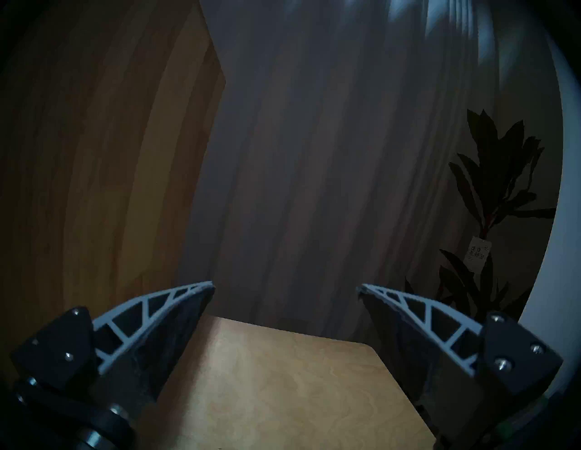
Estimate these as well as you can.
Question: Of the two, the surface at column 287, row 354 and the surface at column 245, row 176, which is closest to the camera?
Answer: the surface at column 287, row 354

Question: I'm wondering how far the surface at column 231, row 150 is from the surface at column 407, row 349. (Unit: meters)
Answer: about 0.91 metres

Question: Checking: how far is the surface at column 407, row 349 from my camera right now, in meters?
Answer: about 0.07 metres

